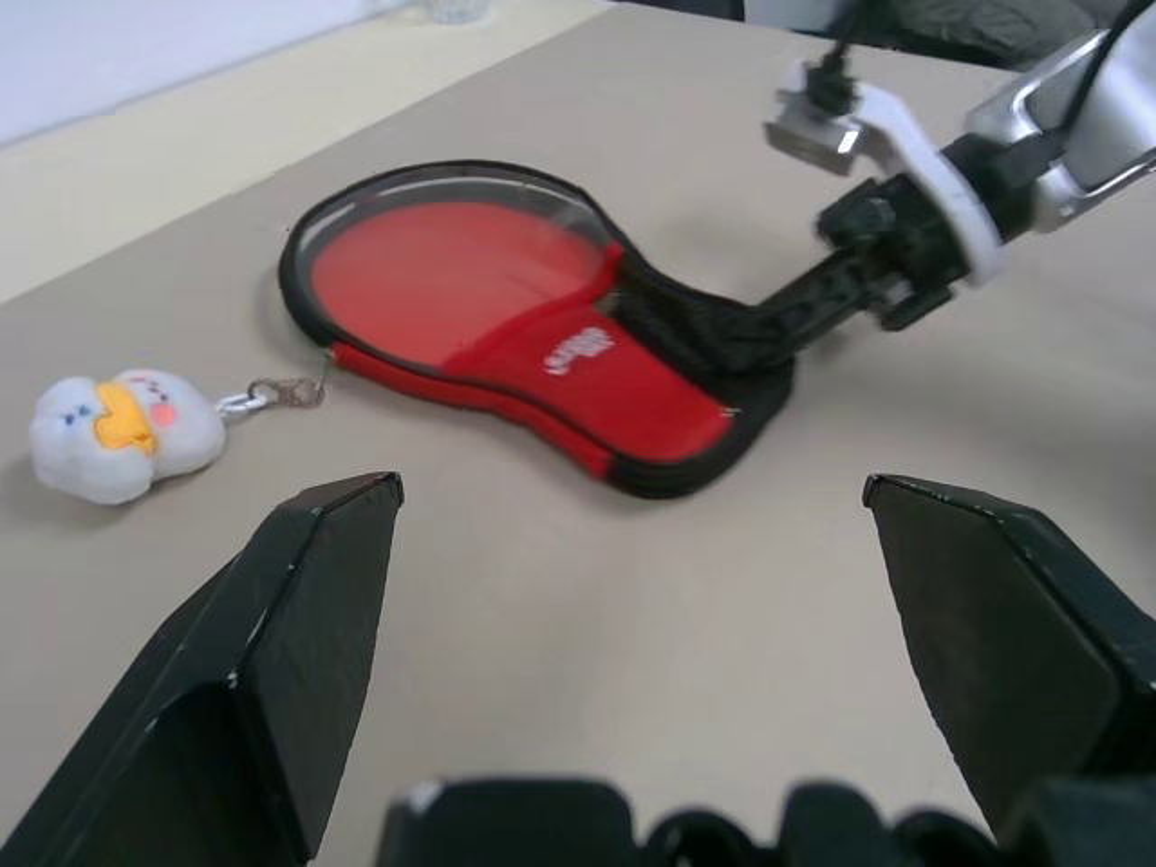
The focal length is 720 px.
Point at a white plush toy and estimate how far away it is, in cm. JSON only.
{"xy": [105, 438], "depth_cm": 24.9}
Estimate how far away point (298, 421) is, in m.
0.305
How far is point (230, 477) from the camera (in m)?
0.283
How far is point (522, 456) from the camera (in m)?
0.296
